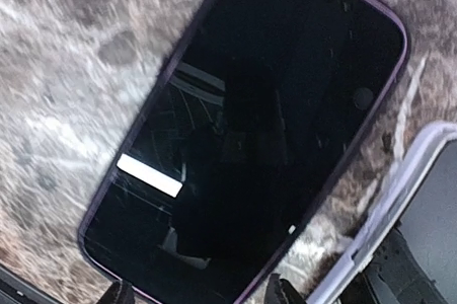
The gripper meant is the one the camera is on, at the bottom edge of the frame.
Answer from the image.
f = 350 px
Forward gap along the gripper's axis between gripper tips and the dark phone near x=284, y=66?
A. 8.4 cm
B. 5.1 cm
B

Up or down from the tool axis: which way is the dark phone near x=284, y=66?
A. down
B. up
B

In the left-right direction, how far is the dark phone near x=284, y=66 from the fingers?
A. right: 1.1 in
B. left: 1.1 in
A

